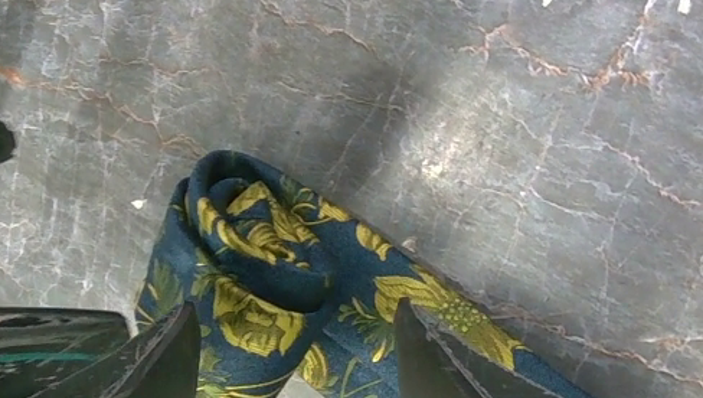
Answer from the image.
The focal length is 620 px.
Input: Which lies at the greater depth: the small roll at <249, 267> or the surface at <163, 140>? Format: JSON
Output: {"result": "surface at <163, 140>"}
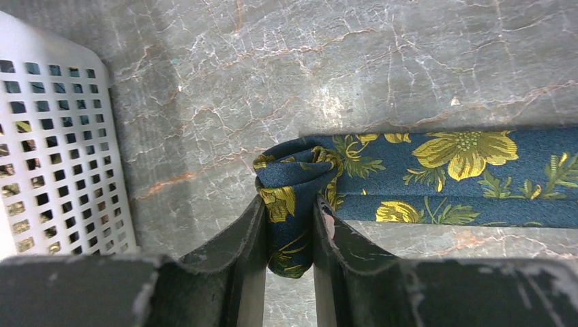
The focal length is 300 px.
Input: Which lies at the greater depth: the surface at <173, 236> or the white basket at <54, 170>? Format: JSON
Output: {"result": "surface at <173, 236>"}
